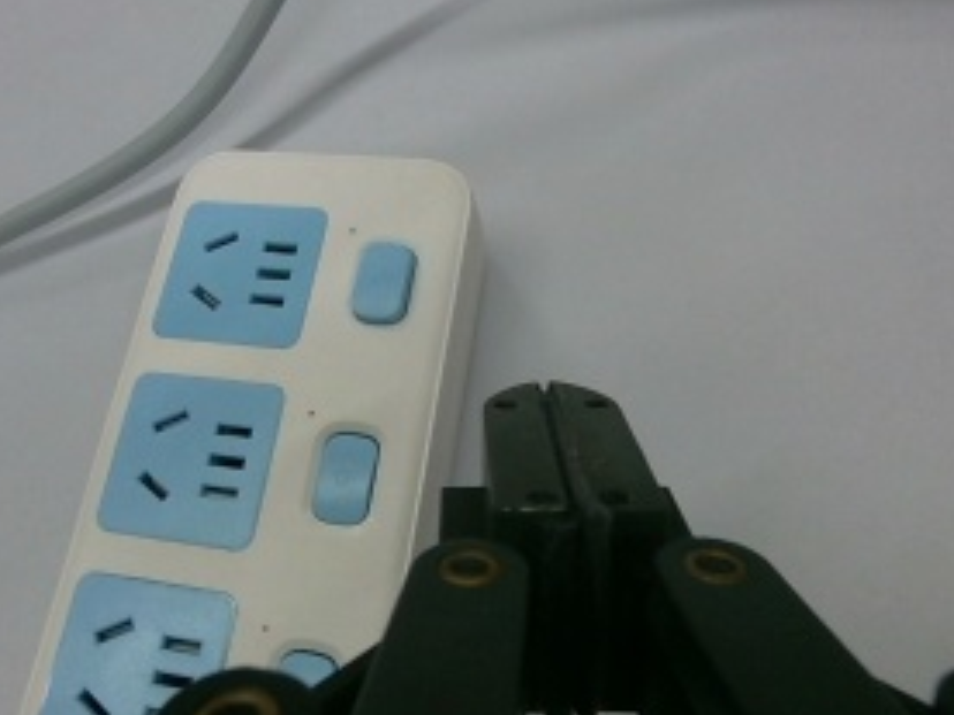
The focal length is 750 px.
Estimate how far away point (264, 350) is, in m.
0.158
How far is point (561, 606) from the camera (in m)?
0.080
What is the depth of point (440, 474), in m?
0.160
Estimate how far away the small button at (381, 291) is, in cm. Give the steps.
Actual span ≈ 1.9 cm
Endpoints: (376, 324), (391, 242)
Span in the image = sqrt((391 - 376)^2 + (324 - 242)^2) = 83 px
Depth = focal length * actual span / span in the image = 750 * 1.9 / 83 = 17.2 cm
